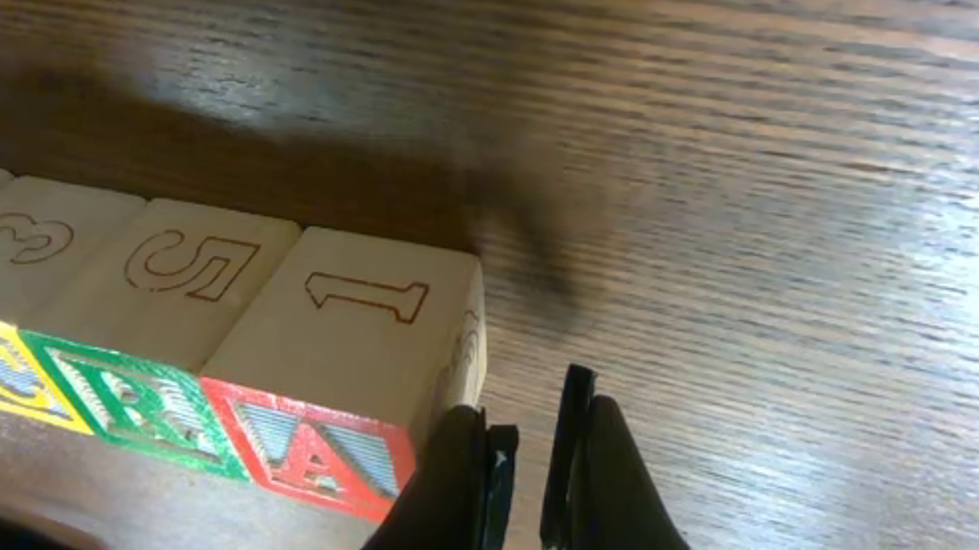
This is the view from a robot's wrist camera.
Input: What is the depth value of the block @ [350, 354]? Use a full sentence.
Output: The block @ [350, 354] has a depth from the camera of 8.4 cm.
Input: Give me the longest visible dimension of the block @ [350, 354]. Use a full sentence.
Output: Physically, the block @ [350, 354] is about 4.4 cm in length.
